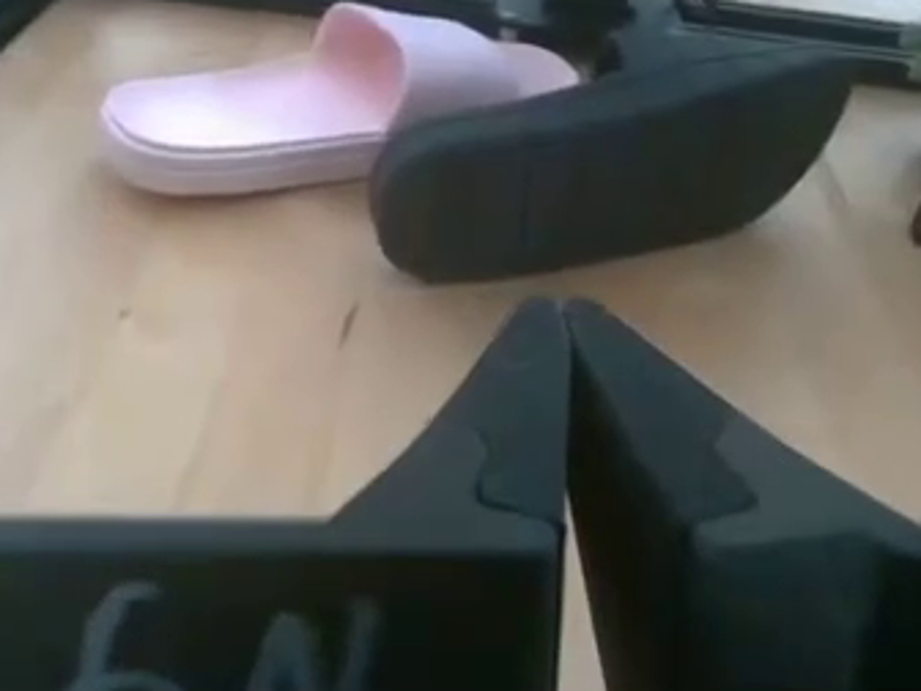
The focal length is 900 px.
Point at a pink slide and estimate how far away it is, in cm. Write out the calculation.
Position in the image: (269, 124)
Opposite edges: (123, 174), (488, 39)
Apparent span = √((488 - 123)² + (174 - 39)²) = 389 px
Actual span ≈ 18.6 cm
Depth = focal length · actual span / apparent span = 900 · 18.6 / 389 = 43.0 cm
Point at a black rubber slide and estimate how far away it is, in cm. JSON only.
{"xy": [623, 165], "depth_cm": 37.1}
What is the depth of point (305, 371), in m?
0.338
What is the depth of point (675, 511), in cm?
6.4
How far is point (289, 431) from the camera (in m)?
0.316
